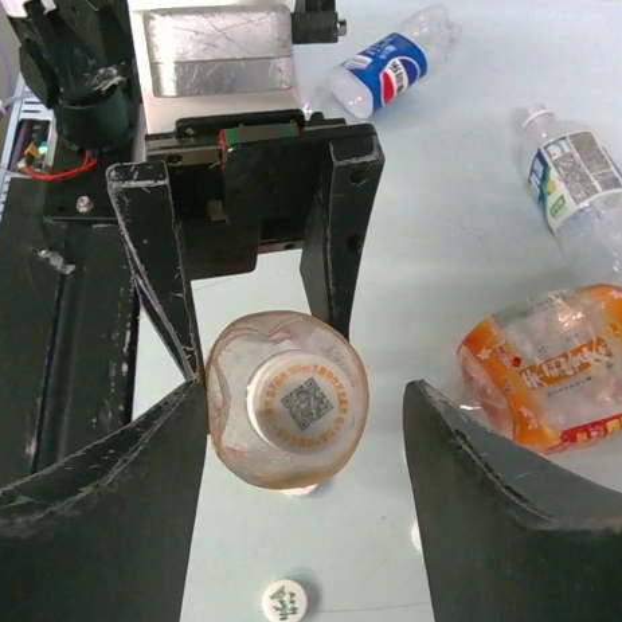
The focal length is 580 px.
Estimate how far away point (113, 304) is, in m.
0.473
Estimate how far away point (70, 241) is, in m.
0.492
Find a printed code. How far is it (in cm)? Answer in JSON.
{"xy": [306, 402], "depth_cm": 16.6}
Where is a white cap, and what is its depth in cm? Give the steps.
Pixel: (282, 598)
Opposite edges: (261, 603), (306, 603)
Size in the image = 306 - 261 = 45 px
Real size ~ 3.0 cm
Distance from the camera = focal length * real size / size in the image = 580 * 3.0 / 45 = 38.7 cm
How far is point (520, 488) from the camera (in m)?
0.078
